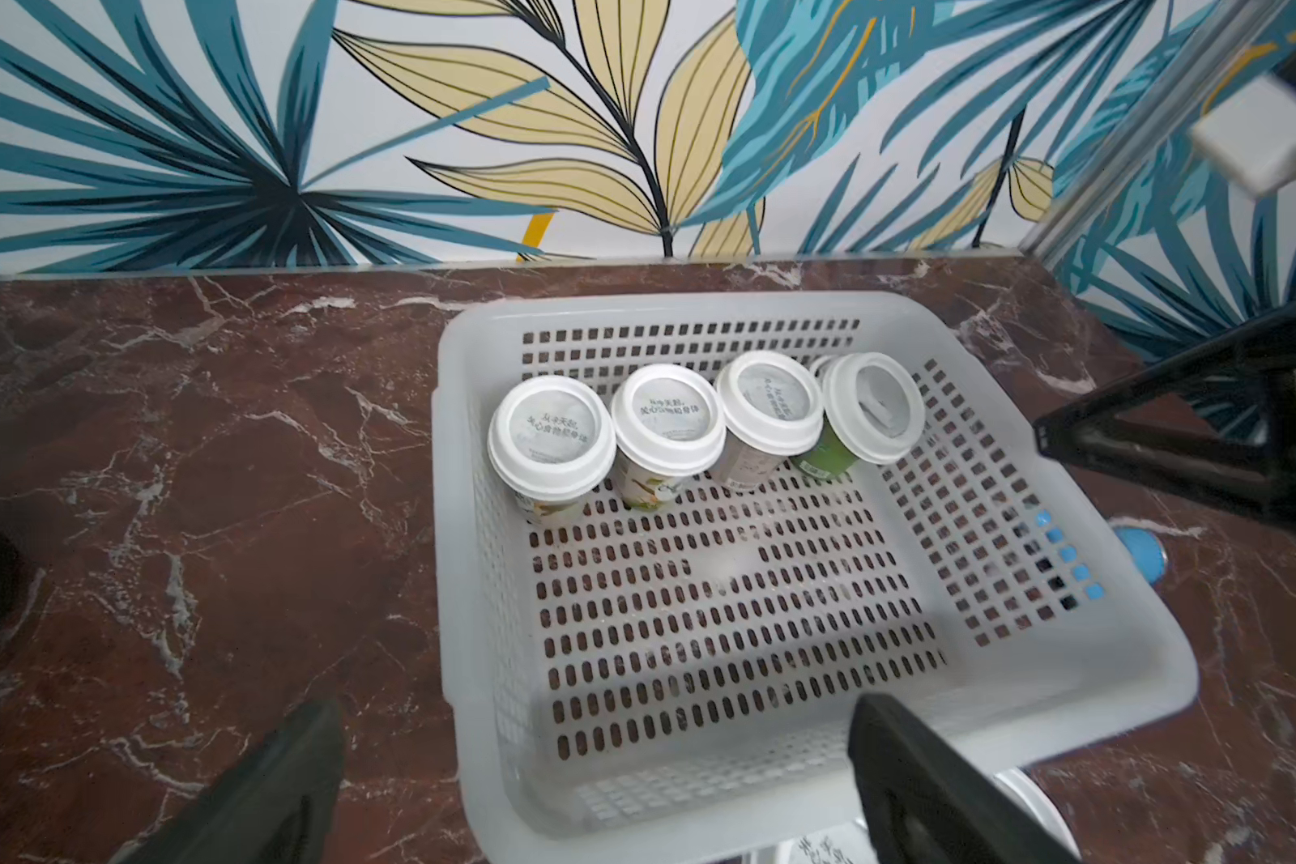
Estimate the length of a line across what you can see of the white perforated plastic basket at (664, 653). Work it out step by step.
Physical size ≈ 26.7 cm
Edges: (717, 294), (851, 818)
Size in the image = √((851 − 717)² + (818 − 294)²) = 541 px
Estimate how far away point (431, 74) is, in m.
0.41
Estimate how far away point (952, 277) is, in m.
0.63
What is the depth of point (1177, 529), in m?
0.45
